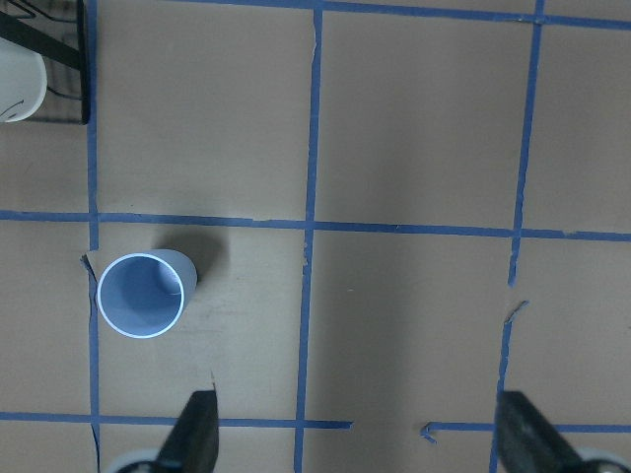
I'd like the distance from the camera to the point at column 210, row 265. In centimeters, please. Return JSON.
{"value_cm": 52.2}

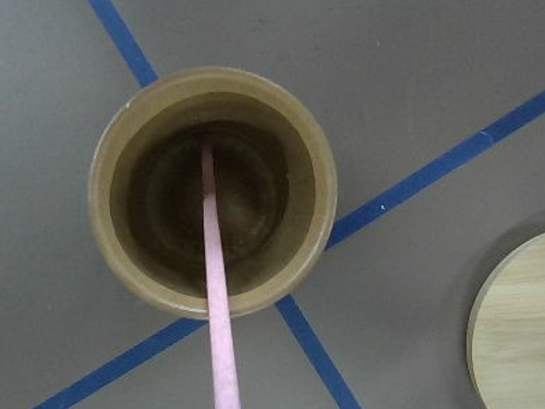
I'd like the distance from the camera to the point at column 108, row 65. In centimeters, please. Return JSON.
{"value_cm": 32.8}

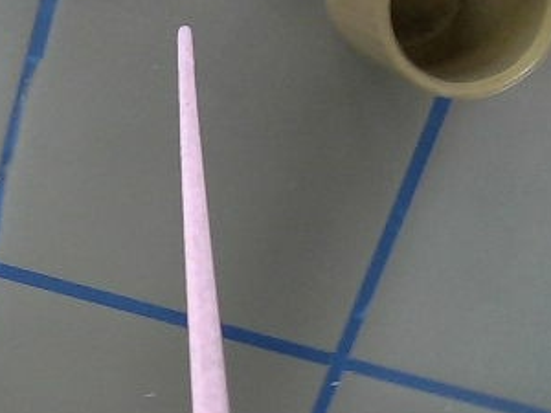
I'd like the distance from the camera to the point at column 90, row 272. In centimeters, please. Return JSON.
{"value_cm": 52.8}

